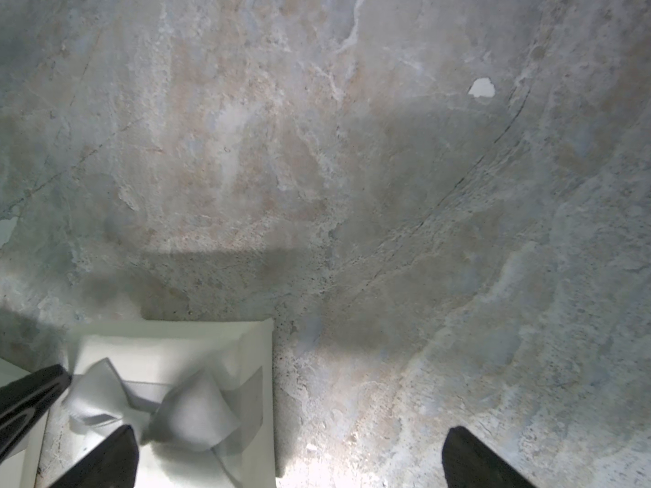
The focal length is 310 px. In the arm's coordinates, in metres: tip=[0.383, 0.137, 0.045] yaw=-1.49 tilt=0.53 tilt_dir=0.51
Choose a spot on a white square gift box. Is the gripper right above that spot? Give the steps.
White square gift box: pixel (173, 378)
Spot straight below the gripper: (311, 391)
Error right in the picture ≈ -0.040 m
Error up in the picture ≈ 0.016 m
Picture right, in the arm's axes = (cos(yaw), sin(yaw)) = (cos(-1.49), sin(-1.49)) = (0.081, -0.997)
Picture up, in the arm's axes = (-sin(yaw), cos(yaw)) = (0.997, 0.081)
Move = error right × picture right + error up × picture up = -0.040 × (0.081, -0.997) + 0.016 × (0.997, 0.081) = (0.013, 0.041) m
New position = tip + move = (0.383, 0.137) + (0.013, 0.041) = (0.396, 0.178) m
Length of the move = √(0.013² + 0.041²) = 0.043 m
Lined up (within 0.02 m)? 0.043 ≥ 0.02, so no
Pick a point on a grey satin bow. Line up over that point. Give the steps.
Grey satin bow: pixel (197, 422)
Spot straight below the gripper: (311, 391)
Error right in the picture ≈ -0.030 m
Error up in the picture ≈ 0.004 m
Picture right, in the arm's axes = (cos(yaw), sin(yaw)) = (cos(-1.49), sin(-1.49)) = (0.081, -0.997)
Picture up, in the arm's axes = (-sin(yaw), cos(yaw)) = (0.997, 0.081)
Move = error right × picture right + error up × picture up = -0.030 × (0.081, -0.997) + 0.004 × (0.997, 0.081) = (0.002, 0.030) m
New position = tip + move = (0.383, 0.137) + (0.002, 0.030) = (0.385, 0.167) m
Length of the move = √(0.002² + 0.030²) = 0.030 m
Lined up before moving (within 0.02 m)? 0.030 ≥ 0.02, so no
